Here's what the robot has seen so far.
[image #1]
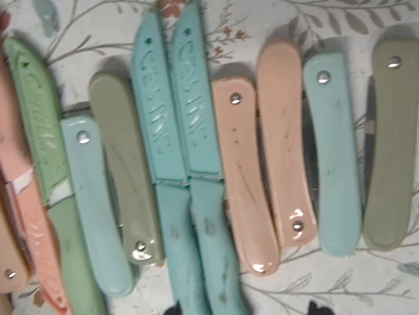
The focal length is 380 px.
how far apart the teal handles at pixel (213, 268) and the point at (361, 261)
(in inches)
My estimate is 3.1 inches.
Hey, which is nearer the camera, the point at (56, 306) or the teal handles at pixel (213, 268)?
The teal handles at pixel (213, 268) are nearer the lens.
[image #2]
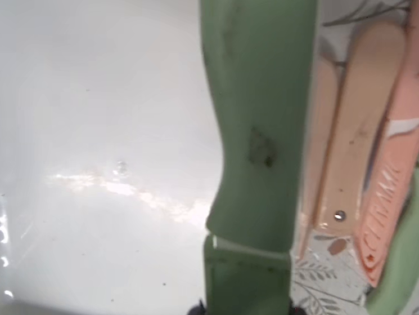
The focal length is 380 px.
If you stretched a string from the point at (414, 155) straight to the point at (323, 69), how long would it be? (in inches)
Roughly 2.3 inches.
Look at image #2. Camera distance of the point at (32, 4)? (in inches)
7.0 inches from the camera.
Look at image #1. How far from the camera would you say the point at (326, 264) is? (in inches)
Looks like 8.1 inches.
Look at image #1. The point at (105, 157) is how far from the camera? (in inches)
Close to 8.4 inches.
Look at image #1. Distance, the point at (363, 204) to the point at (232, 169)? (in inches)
Looks like 2.7 inches.
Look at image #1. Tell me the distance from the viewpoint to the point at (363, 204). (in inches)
About 7.5 inches.
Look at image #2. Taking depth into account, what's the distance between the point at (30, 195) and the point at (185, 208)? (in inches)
roughly 3.1 inches
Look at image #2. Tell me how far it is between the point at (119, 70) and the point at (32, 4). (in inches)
Roughly 1.8 inches in a straight line.
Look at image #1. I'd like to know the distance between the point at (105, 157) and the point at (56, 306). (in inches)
Close to 3.6 inches.
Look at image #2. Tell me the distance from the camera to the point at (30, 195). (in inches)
Its depth is about 8.2 inches.
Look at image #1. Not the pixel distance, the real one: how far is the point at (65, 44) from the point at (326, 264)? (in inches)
Approximately 7.0 inches.
